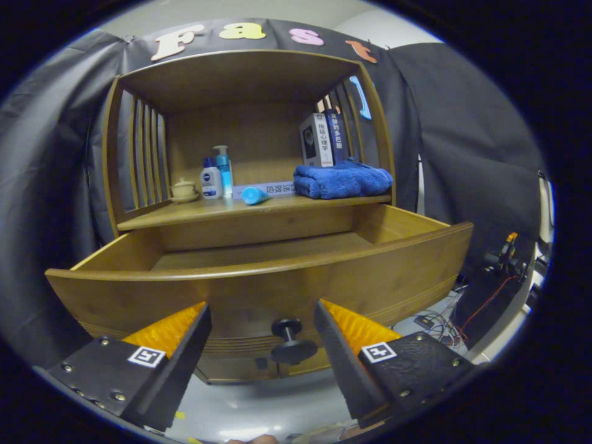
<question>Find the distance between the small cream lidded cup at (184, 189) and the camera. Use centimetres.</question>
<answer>48.9 cm</answer>
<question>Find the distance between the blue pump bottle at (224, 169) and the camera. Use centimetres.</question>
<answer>53.1 cm</answer>
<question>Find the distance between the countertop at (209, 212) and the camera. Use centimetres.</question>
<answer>29.1 cm</answer>
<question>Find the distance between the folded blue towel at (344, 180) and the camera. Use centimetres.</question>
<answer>33.0 cm</answer>
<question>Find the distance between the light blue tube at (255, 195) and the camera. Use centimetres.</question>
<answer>32.2 cm</answer>
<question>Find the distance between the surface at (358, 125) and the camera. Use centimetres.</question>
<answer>42.0 cm</answer>
